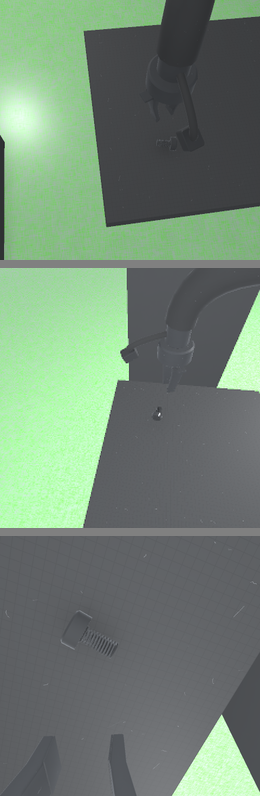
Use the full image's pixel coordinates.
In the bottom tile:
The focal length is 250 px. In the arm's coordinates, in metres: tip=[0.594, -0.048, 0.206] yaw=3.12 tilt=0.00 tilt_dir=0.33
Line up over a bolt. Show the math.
Bolt: at (83, 633)
Where the gripper would land: (108, 658)
Error right in the picture ≈ -0.014 m
Error up in the picture ≈ 0.035 m
Picture right, in the arm's axes = (cos(yaw), sin(yaw)) = (cos(3.12), sin(3.12)) = (-1.000, 0.022)
Picture up, in the arm's axes = (-sin(yaw), cos(yaw)) = (-0.022, -1.000)
Move = error right × picture right + error up × picture up = -0.014 × (-1.000, 0.022) + 0.035 × (-0.022, -1.000) = (0.013, -0.035) m
Goal = tip + move = (0.594, -0.048) + (0.013, -0.035) = (0.607, -0.083) m
Length of the move = √(0.013² + (-0.035)²) = 0.037 m
Lined up before moving (within 0.02 m)? 0.037 ≥ 0.02, so no
